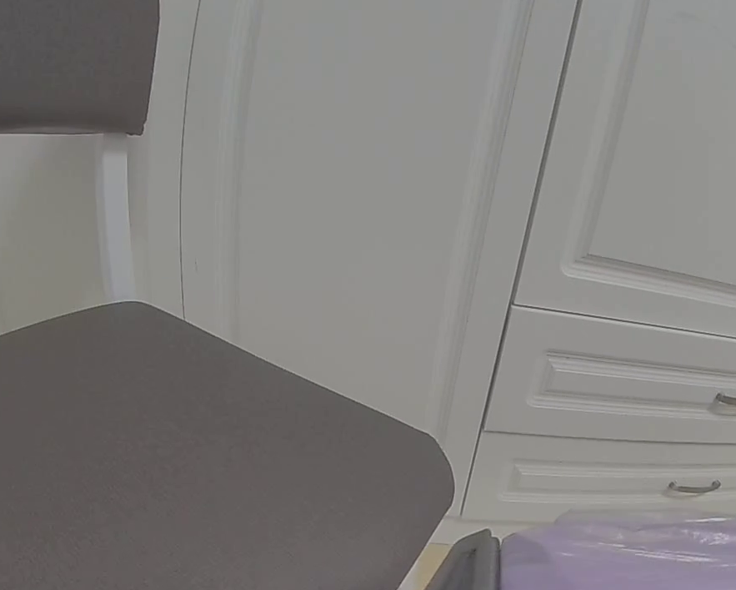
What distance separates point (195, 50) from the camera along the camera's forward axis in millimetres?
446

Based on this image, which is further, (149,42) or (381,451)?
(149,42)

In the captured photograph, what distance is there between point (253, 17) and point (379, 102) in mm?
166

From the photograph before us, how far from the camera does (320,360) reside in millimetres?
549

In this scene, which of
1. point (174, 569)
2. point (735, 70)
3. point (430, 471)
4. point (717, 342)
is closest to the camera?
point (174, 569)

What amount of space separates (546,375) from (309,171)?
375 mm

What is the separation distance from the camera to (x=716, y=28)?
340mm

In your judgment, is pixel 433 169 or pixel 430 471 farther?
pixel 433 169

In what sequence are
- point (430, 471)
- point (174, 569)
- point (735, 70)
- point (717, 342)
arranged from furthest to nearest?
1. point (717, 342)
2. point (735, 70)
3. point (430, 471)
4. point (174, 569)

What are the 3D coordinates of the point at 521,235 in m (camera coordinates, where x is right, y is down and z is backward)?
(0.168, -0.068, -0.460)

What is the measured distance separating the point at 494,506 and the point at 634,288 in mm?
395

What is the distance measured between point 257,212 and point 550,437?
18.77 inches

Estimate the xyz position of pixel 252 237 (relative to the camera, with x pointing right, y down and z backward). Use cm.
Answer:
(-13.4, -6.6, -50.8)

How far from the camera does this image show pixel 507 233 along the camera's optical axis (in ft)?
1.513

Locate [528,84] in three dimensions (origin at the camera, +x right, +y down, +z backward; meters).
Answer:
(0.156, -0.224, -0.406)

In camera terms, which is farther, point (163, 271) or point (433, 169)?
point (163, 271)

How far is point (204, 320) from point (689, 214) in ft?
2.015

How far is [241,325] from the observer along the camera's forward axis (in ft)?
1.798

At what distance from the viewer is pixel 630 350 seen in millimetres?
480

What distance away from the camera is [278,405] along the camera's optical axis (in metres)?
0.277

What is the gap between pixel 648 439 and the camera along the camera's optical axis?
0.521 metres

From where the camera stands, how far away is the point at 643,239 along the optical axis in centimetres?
43.7

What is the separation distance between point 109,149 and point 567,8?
0.472 metres
